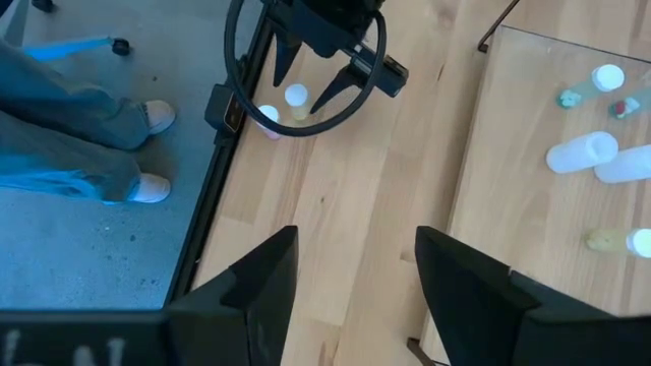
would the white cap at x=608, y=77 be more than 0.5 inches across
yes
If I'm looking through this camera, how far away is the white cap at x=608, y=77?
13.1 inches
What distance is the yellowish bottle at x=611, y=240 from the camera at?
13.2 inches
